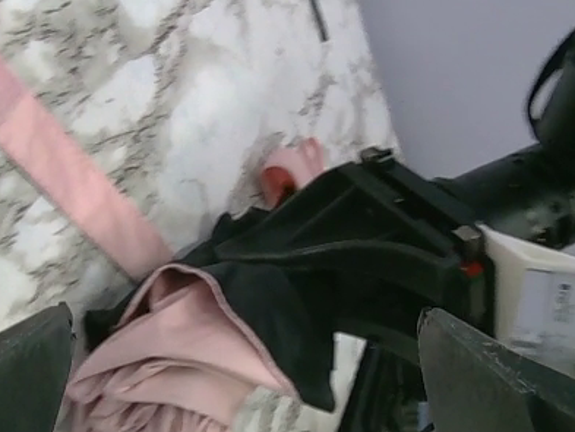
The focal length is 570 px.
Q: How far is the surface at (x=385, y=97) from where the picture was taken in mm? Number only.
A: 731
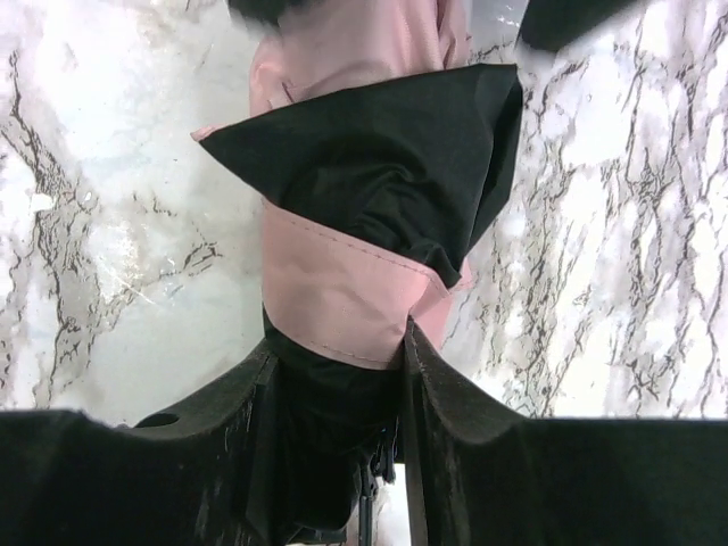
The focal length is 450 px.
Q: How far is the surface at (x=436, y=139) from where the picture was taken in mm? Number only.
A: 99
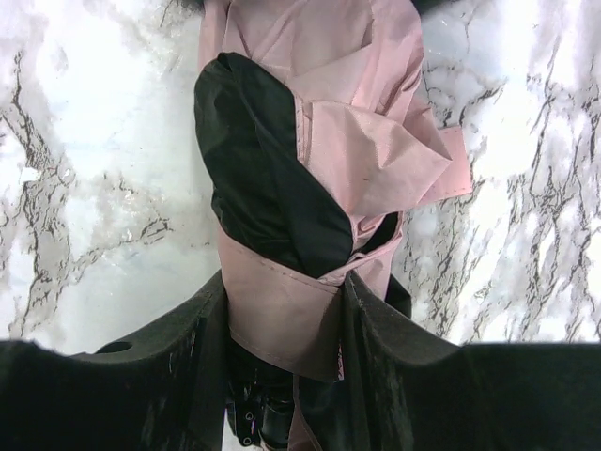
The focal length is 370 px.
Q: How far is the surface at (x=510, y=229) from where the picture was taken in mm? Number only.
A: 172
